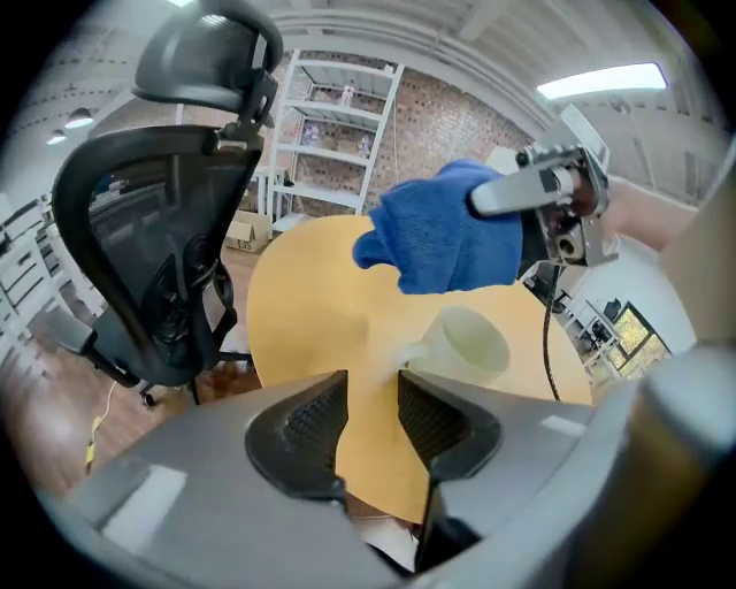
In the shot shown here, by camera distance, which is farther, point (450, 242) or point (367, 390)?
point (367, 390)

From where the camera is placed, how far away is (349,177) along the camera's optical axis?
191.3 cm

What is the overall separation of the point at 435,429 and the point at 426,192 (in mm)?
156

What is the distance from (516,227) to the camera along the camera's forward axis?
0.375 ft

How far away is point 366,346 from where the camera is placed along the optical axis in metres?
0.217

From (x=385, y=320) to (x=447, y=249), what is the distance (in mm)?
167

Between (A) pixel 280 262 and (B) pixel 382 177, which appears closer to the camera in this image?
(A) pixel 280 262

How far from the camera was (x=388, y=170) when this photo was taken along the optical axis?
1877mm

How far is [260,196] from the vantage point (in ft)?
5.084

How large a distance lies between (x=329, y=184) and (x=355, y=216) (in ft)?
5.579

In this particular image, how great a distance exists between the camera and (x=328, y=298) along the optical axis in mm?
269

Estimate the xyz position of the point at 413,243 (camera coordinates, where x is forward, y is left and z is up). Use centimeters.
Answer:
(12.4, -3.2, 3.5)

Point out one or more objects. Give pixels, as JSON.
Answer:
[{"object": "mug", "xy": [469, 344]}]

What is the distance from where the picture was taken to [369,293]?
1.001 ft

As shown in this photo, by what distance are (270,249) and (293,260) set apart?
68mm

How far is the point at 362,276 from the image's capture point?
343 millimetres

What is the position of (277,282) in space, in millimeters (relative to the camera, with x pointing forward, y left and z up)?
(265, 152, 12)

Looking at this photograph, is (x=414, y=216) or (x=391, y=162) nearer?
(x=414, y=216)
